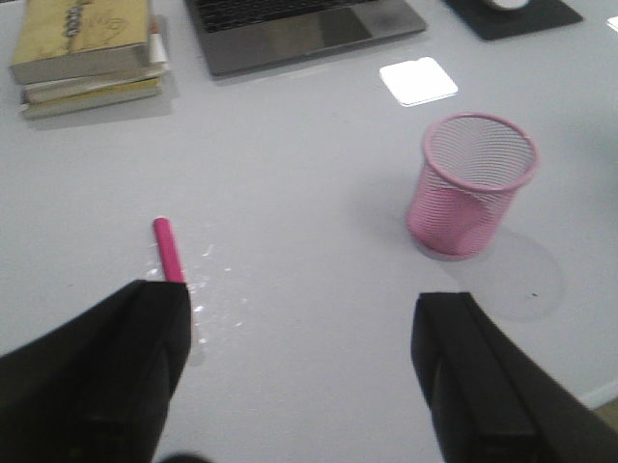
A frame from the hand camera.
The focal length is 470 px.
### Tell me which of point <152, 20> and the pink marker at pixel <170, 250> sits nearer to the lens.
the pink marker at pixel <170, 250>

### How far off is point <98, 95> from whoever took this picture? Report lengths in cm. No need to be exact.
55 centimeters

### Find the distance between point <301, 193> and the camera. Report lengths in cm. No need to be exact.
47 centimeters

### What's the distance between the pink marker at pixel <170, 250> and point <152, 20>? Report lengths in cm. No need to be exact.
35 centimeters

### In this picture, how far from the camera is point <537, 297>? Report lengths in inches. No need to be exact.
16 inches

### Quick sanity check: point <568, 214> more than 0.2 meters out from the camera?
yes

